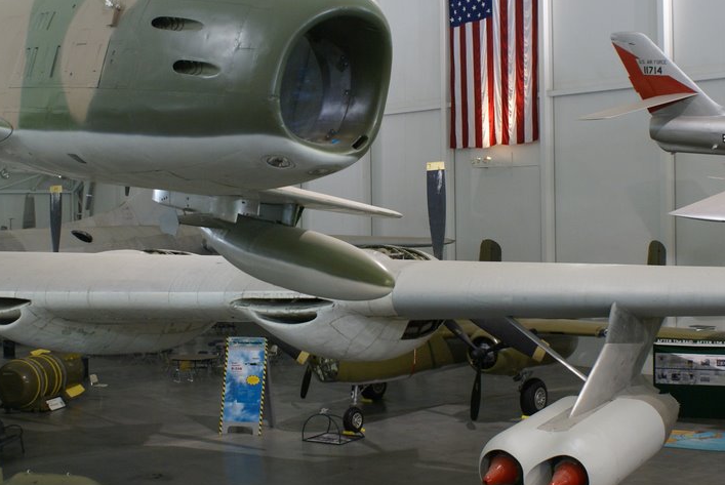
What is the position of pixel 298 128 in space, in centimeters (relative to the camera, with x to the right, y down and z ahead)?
(-29, -52, 409)

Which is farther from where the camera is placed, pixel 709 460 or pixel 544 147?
pixel 544 147

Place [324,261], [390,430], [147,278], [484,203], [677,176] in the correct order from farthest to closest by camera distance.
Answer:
[484,203] > [677,176] > [390,430] > [147,278] > [324,261]

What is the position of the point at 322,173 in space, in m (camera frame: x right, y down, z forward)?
(-0.18, -0.31, 4.10)

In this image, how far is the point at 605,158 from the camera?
67.0 ft

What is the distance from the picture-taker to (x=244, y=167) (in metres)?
3.97

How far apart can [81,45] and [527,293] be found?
5.04 metres

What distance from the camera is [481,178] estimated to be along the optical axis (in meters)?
23.2

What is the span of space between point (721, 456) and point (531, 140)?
10.3 meters

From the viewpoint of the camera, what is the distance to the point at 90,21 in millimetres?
4238

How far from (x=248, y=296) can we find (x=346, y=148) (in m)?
5.25

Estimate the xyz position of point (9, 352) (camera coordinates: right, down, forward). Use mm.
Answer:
(-9640, 2989, 24954)

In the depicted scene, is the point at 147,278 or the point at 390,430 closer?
the point at 147,278

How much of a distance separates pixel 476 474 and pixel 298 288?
7588 millimetres

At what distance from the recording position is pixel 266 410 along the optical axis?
51.0 feet

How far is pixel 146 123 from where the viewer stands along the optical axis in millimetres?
3963

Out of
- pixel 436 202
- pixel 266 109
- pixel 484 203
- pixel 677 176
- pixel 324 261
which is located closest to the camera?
pixel 266 109

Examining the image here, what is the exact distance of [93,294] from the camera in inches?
372

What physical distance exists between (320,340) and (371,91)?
5.24 meters

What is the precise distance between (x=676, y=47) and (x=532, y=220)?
17.3 feet

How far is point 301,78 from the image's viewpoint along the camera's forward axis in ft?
13.4

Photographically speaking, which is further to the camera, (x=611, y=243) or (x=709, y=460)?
(x=611, y=243)

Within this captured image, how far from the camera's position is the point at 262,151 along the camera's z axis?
12.7ft
